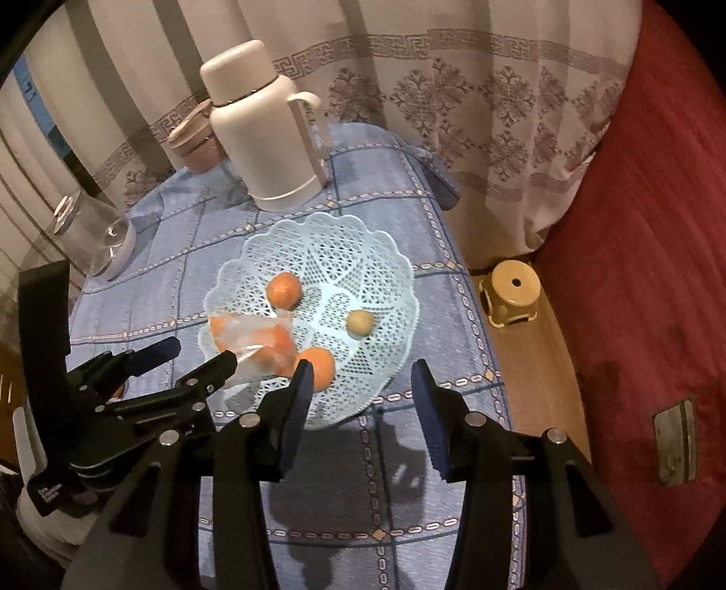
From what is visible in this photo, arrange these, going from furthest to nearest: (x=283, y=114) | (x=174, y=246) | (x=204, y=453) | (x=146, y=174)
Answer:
(x=146, y=174) → (x=174, y=246) → (x=283, y=114) → (x=204, y=453)

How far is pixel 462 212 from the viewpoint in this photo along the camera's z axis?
2.521ft

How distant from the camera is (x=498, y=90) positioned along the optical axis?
1.338 ft

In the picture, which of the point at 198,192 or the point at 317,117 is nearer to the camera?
the point at 317,117

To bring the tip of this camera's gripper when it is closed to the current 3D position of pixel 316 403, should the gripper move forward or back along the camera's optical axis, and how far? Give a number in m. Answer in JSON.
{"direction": "forward", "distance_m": 0.103}

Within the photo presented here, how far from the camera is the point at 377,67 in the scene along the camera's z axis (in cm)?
39.6

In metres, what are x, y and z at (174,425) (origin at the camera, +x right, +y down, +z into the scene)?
(-0.086, 0.060, 0.099)

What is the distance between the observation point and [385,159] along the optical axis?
16.05 inches

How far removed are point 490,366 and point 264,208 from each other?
0.372m

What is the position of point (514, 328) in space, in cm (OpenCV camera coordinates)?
(57.9, 11.7, 92.7)

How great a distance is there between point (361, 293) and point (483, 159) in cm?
55.6

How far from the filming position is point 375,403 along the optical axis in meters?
0.245

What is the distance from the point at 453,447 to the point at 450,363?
18.8cm

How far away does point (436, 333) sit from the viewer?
0.871 feet

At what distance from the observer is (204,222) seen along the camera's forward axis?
0.419 m

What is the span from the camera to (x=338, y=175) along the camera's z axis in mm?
404

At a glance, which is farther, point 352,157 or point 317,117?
point 352,157

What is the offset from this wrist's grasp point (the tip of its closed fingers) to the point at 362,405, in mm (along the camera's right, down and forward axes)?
(1, 43, 64)

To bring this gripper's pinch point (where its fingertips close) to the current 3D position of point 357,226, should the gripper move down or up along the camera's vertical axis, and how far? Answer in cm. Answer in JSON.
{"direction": "up", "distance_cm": 10.9}

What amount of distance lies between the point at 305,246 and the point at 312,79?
358 millimetres

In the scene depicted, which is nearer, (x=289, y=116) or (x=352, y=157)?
(x=289, y=116)

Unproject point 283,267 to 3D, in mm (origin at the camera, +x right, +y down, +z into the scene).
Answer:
(-88, -34, 314)

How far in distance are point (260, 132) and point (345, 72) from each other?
0.976 ft

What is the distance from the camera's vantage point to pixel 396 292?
259 millimetres

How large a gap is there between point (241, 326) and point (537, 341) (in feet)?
3.325

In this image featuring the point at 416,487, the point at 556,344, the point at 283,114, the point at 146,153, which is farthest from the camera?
the point at 556,344

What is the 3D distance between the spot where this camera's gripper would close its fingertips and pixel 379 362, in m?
0.113
